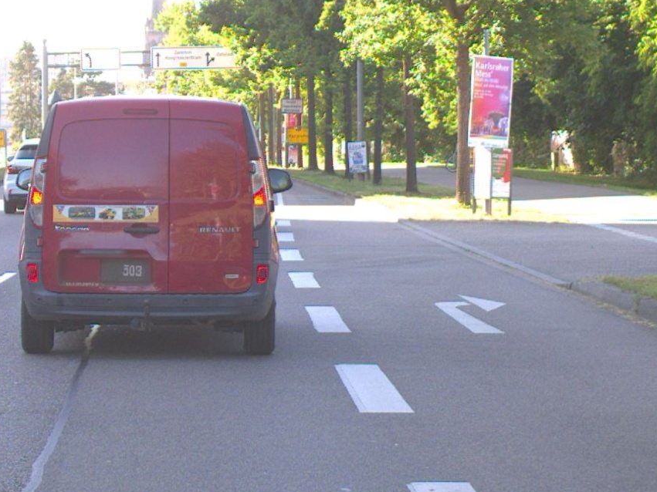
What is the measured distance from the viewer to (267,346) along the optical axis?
17.5 metres

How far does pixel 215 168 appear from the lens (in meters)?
17.1

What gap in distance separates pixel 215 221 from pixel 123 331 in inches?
50.0

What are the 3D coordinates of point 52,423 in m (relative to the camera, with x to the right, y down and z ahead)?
(-1.47, 0.94, 14.06)

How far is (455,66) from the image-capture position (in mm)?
51040

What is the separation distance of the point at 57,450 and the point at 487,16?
38.3 meters

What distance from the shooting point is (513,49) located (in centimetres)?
4672

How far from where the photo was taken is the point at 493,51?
50557 mm

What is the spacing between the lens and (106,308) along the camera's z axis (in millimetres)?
17037

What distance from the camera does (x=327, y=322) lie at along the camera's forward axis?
21.5 meters

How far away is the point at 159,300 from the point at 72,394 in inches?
64.0

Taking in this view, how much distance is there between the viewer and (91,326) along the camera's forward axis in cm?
1698

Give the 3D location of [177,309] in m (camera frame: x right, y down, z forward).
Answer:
(-0.97, 0.40, 16.98)

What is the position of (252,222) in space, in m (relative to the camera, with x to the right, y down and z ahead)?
(-0.50, -0.15, 17.15)

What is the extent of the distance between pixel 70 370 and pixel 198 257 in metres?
1.10

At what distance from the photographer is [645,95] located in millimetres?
65671
